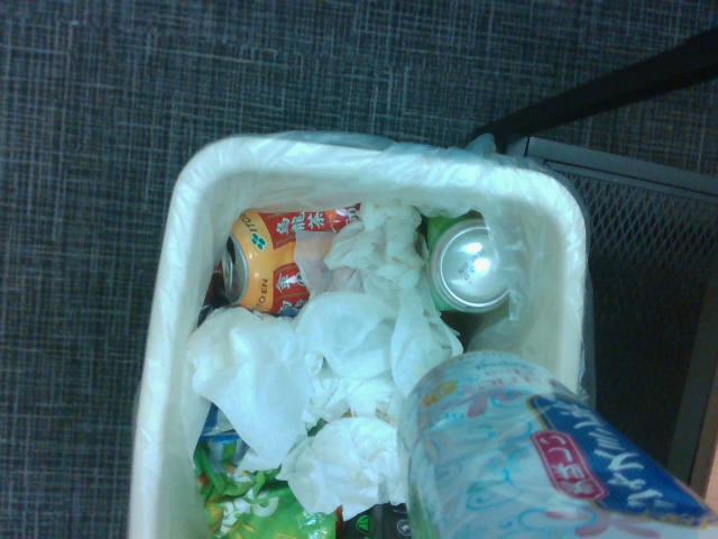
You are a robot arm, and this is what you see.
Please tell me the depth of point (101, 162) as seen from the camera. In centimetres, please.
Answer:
about 56 centimetres
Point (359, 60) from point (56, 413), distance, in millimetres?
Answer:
about 396 millimetres
